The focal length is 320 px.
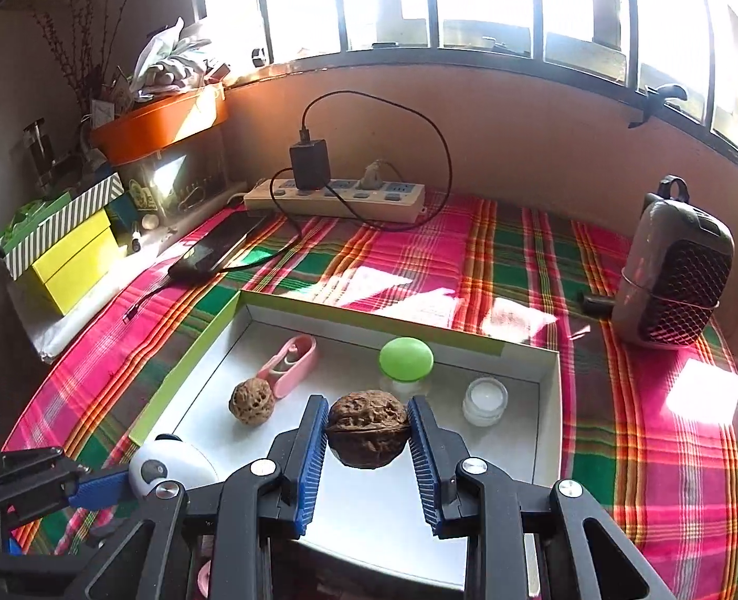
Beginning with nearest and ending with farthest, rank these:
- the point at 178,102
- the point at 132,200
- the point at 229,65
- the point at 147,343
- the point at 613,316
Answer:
1. the point at 613,316
2. the point at 147,343
3. the point at 178,102
4. the point at 229,65
5. the point at 132,200

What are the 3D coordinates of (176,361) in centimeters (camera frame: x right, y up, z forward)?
(-16.8, -5.1, 24.2)

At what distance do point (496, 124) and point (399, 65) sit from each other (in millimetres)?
158

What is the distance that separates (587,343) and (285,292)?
10.83 inches

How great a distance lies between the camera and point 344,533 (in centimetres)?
14.1

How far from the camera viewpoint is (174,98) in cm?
35.3

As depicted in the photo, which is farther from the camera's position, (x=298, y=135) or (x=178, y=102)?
(x=298, y=135)

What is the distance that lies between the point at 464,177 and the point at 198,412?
0.44m

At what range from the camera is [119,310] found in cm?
30.4

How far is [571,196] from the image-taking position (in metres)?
0.39

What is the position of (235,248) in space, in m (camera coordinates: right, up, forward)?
(-0.155, 0.062, 0.352)

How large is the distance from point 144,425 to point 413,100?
48.3 cm

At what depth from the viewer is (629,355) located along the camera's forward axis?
21.3cm

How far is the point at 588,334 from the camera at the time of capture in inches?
9.32

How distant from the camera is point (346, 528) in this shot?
14.3 cm

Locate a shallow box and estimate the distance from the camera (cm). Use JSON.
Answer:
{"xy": [183, 361], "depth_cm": 19.7}

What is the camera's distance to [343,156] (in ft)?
1.61

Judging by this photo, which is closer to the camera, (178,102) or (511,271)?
(511,271)
